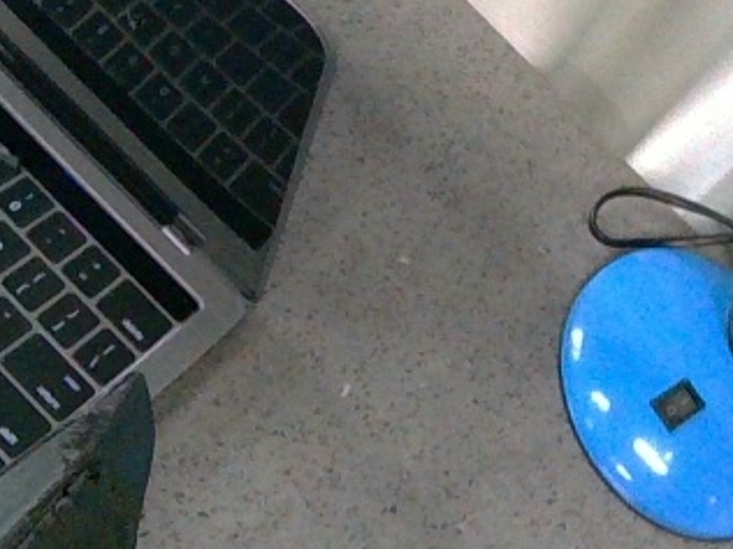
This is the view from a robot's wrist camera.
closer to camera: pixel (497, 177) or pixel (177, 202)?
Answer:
pixel (177, 202)
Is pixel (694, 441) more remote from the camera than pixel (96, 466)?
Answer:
yep
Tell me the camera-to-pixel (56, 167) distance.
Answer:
36.5 cm
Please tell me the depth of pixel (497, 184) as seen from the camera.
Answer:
44.5 cm
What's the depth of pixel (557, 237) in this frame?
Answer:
44.4 cm
